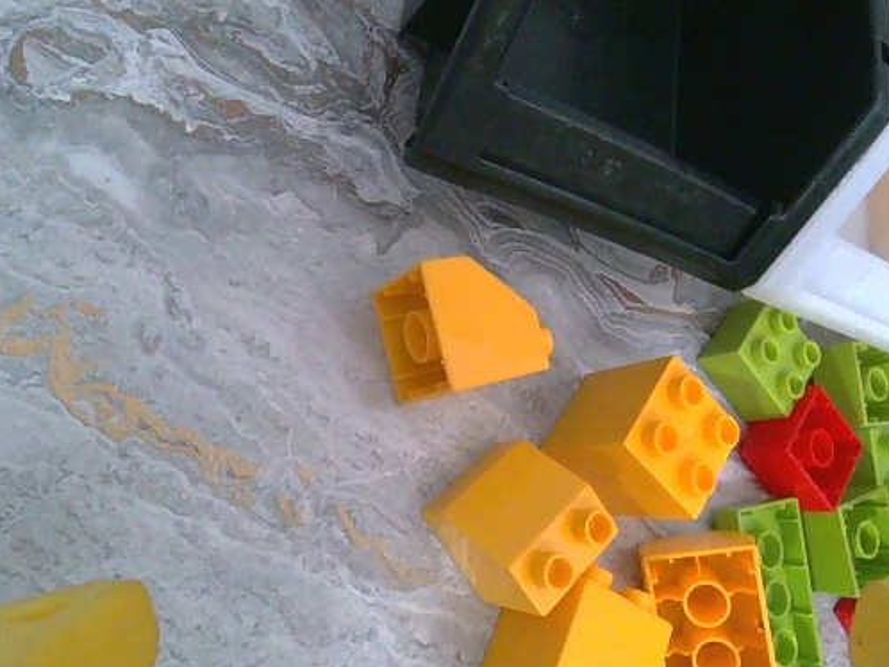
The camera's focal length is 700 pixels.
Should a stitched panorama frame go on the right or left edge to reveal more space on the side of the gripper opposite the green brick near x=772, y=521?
Left.
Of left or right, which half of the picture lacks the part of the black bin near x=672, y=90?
Left.
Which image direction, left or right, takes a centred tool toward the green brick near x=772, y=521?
Right.
